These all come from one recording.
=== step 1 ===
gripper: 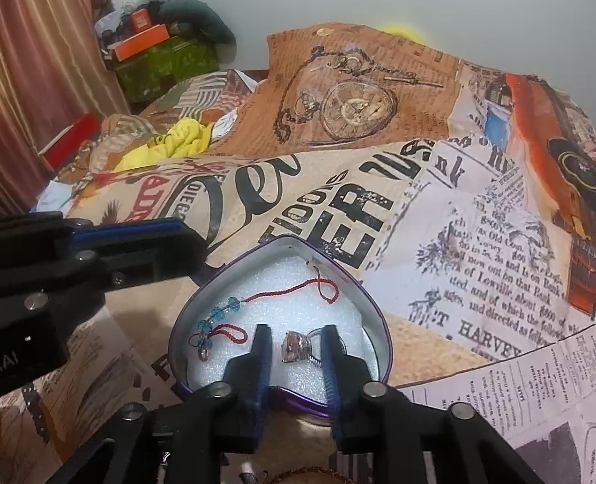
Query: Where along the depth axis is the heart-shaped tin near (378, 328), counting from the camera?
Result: 12.5 centimetres or so.
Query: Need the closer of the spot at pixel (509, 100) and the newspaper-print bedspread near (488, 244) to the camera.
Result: The newspaper-print bedspread near (488, 244), by the look of it.
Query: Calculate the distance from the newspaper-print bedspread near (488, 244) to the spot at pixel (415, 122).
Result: Straight line: 24.6 centimetres.
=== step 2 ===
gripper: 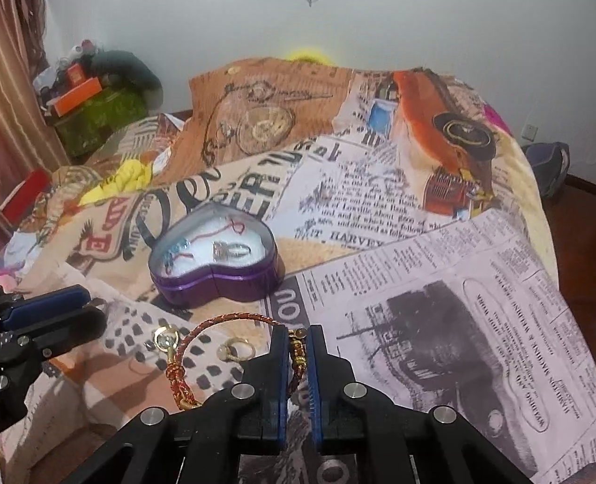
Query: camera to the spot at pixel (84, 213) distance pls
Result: Around 34.1 centimetres.
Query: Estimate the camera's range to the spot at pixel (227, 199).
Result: 30.4 centimetres or so.
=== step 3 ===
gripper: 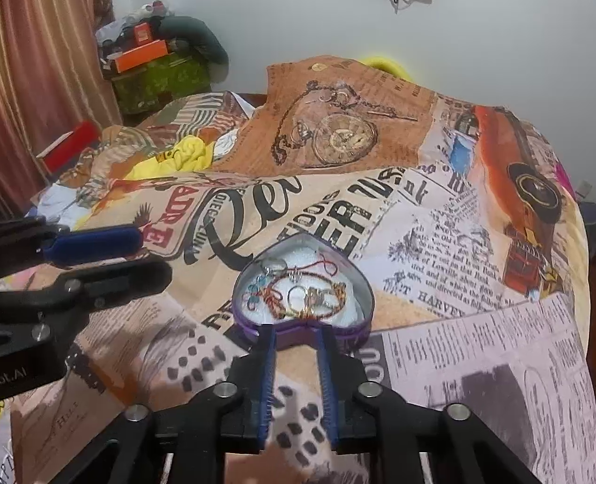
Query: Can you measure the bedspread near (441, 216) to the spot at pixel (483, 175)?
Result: Looks like 28.2 centimetres.
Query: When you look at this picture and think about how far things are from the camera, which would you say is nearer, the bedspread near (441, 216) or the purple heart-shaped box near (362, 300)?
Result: The purple heart-shaped box, it seems.
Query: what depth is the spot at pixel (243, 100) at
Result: Close to 91.0 centimetres.
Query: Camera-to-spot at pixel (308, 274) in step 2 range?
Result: 23.1 centimetres from the camera.
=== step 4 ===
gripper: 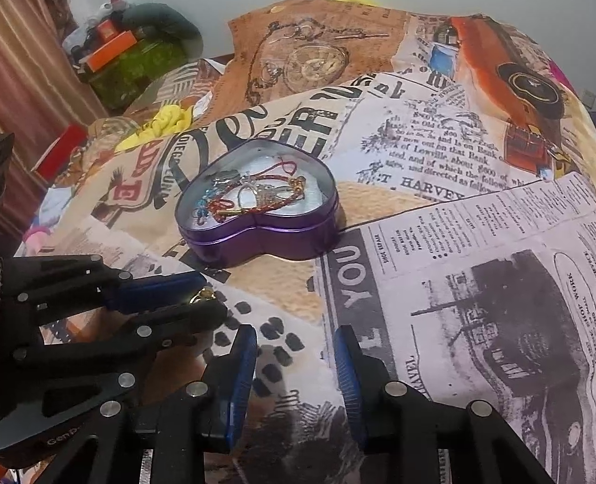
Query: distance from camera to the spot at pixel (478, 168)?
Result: I'd say 19.3 centimetres.
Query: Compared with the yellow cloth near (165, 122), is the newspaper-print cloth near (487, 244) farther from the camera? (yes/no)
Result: No.
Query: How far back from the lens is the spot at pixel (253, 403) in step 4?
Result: It's 11.4 centimetres away.
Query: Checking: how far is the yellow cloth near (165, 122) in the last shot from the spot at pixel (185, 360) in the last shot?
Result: Around 56.8 centimetres, point to point.
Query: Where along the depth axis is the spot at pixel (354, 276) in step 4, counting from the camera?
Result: Depth: 15.9 centimetres.
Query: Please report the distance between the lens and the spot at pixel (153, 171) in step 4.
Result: Approximately 28.4 centimetres.
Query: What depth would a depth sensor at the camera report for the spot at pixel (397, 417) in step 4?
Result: Depth: 6.3 centimetres.
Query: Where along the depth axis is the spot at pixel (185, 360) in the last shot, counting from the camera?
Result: It's about 13.4 centimetres away.
